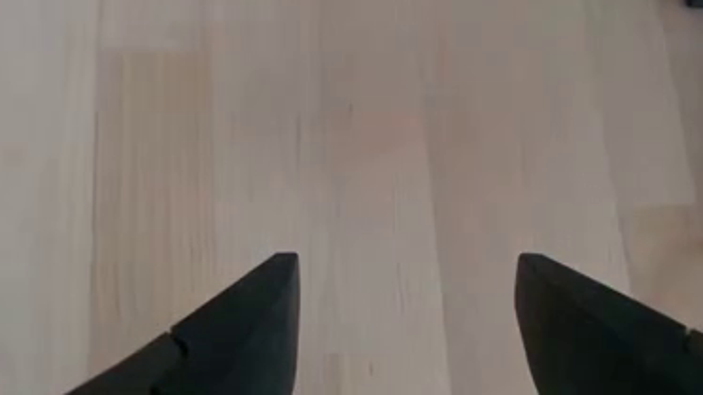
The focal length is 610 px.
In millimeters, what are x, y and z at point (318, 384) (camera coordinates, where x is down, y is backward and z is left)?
(74, -246, 13)

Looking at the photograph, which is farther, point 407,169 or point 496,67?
point 496,67

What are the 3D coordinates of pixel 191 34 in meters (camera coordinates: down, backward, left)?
(-0.071, -0.265, 0.069)

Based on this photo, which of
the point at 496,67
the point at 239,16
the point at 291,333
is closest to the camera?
the point at 291,333

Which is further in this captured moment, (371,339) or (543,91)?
(543,91)

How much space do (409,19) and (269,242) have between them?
0.125 meters

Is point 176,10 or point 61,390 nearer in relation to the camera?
point 61,390

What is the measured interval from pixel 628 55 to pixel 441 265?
154 mm

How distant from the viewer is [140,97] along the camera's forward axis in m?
0.255

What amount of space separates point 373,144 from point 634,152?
0.134 m

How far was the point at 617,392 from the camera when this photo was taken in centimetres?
7.5

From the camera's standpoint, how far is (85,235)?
239 millimetres

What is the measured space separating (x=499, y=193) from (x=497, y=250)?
2.6 centimetres

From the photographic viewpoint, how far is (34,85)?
247mm

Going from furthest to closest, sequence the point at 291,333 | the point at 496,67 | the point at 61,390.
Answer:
the point at 496,67 > the point at 61,390 > the point at 291,333

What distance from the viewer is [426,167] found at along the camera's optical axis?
0.905ft

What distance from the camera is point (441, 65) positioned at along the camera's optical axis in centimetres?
28.8

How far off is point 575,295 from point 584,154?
0.742 ft

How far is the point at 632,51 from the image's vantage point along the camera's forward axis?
314 millimetres

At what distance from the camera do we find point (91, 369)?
230mm

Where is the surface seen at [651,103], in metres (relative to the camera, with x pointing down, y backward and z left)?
(-0.049, -0.309, -0.154)

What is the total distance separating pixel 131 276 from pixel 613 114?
237 mm

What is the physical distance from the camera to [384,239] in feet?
0.868
